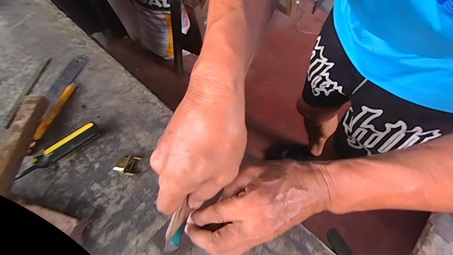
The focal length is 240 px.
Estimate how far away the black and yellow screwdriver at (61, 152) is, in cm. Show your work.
Opposite edges: (14, 179), (99, 127)
True span across the view ≈ 12.9 cm
Apparent span = √((99 − 14)² + (179 − 127)²) = 100 px
Depth = focal length × true span ÷ apparent span = 240 × 12.9 ÷ 100 = 31.0 cm
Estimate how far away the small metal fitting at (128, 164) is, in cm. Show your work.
Opposite edges: (114, 165), (134, 173)
True span across the view ≈ 2.8 cm
Apparent span = √((134 − 114)² + (173 − 165)²) = 22 px
Depth = focal length × true span ÷ apparent span = 240 × 2.8 ÷ 22 = 30.5 cm
